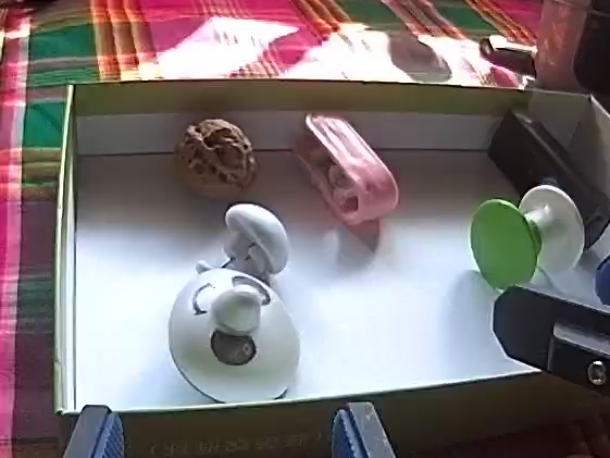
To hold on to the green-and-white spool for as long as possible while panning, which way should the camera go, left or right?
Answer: right
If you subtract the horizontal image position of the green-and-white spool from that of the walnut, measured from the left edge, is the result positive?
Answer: no
